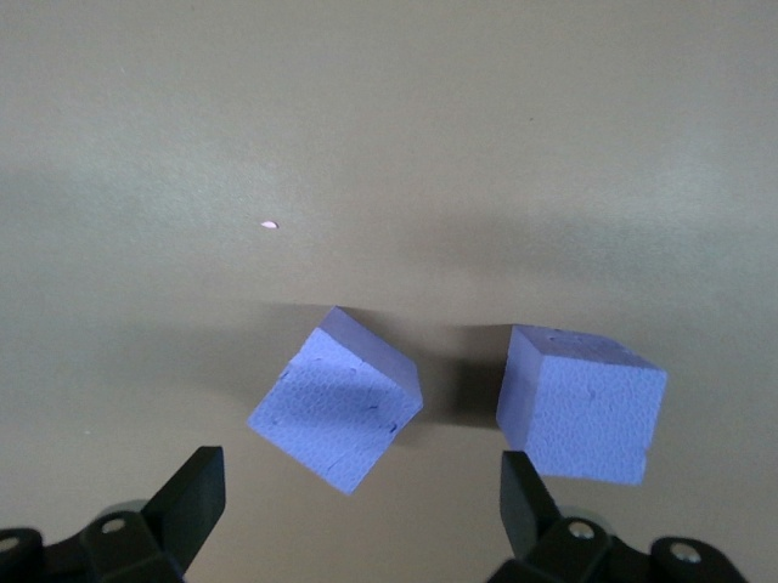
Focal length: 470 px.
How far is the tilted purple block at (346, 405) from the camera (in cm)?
22.1
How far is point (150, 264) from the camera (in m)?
0.270
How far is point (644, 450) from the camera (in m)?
0.222
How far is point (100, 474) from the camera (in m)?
0.292
